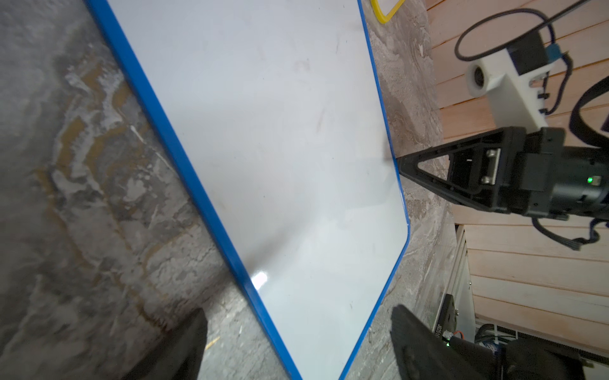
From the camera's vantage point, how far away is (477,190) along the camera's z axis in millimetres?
185

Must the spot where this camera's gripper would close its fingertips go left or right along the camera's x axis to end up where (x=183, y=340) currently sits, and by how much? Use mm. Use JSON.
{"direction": "left", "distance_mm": 41}

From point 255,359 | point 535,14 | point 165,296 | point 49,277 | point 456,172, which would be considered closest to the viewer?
point 49,277

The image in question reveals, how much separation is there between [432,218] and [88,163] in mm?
411

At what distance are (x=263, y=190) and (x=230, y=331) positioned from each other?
6.9cm

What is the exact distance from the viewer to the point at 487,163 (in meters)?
0.183

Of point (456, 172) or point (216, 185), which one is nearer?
point (216, 185)

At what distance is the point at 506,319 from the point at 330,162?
0.746 m

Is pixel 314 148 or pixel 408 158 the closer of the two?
pixel 314 148

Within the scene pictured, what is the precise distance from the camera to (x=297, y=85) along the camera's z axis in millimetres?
143

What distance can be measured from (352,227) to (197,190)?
0.131m

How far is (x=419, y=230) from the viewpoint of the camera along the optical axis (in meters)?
0.307

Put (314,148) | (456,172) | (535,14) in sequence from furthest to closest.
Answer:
(535,14), (456,172), (314,148)

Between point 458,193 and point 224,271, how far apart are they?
21.0 cm

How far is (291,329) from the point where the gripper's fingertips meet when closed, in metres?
0.050

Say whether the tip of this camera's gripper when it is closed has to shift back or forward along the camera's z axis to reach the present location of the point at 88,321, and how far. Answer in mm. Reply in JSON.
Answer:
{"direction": "back", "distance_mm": 23}

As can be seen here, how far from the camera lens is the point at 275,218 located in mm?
128

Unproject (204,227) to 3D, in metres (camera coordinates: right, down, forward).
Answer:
(-0.044, 0.015, 0.100)

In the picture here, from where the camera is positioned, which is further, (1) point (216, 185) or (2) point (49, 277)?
(1) point (216, 185)

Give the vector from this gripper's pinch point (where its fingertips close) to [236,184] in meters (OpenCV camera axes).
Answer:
(-0.032, -0.055, 0.016)

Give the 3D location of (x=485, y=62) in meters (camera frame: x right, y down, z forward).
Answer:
(0.166, -0.110, 0.188)

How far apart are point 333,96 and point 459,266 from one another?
0.513 meters

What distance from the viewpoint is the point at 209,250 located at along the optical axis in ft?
0.330

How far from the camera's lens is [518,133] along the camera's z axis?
0.171 m

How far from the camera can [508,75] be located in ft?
0.603

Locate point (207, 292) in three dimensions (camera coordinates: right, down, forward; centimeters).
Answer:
(-4.3, 4.3, 10.0)

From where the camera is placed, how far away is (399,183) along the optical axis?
0.259 m
